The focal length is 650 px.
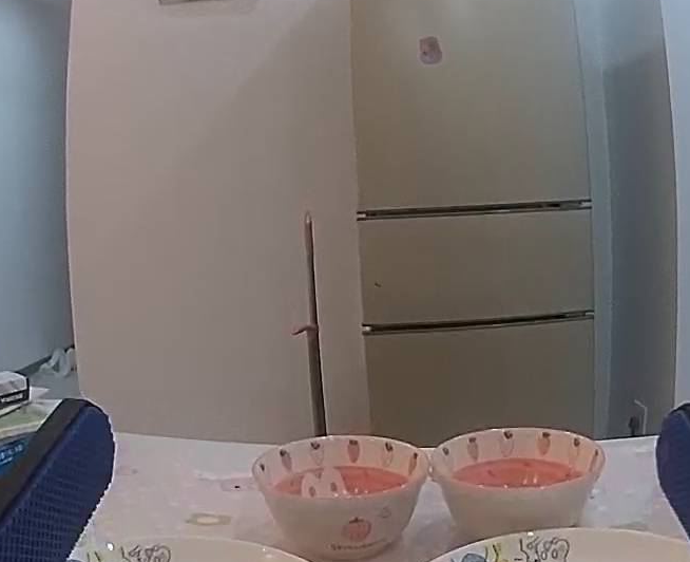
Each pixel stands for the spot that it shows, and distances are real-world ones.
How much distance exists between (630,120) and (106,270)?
5.346ft

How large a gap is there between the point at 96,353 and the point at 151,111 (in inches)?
30.68

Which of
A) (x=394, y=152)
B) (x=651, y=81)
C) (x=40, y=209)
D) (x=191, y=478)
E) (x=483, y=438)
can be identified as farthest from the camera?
(x=40, y=209)

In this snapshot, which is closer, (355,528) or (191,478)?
(355,528)

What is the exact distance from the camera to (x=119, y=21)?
6.113ft

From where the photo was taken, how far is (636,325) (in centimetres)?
170.5

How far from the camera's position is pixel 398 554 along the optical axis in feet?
1.376

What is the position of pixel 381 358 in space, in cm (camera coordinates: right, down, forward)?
(7.8, 17.0, 140.9)

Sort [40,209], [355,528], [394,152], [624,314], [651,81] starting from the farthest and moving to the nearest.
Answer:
[40,209]
[624,314]
[651,81]
[394,152]
[355,528]

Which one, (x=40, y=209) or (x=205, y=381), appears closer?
(x=205, y=381)

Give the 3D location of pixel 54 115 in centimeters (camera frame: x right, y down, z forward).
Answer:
(-195.6, -105.8, 392.5)

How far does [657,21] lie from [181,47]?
1.379m

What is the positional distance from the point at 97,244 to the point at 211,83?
61.2 centimetres

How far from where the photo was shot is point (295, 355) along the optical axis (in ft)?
6.277

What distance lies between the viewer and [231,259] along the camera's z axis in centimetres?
190.5

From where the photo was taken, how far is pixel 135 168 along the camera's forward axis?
1902 millimetres

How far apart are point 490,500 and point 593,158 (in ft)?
5.576

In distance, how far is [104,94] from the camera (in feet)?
6.193

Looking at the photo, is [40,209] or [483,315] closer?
[483,315]

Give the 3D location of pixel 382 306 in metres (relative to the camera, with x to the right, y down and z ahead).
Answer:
(0.080, 0.056, 1.399)

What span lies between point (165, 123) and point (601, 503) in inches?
68.21

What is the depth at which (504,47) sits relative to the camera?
1332mm

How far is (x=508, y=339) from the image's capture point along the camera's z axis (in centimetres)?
139.2
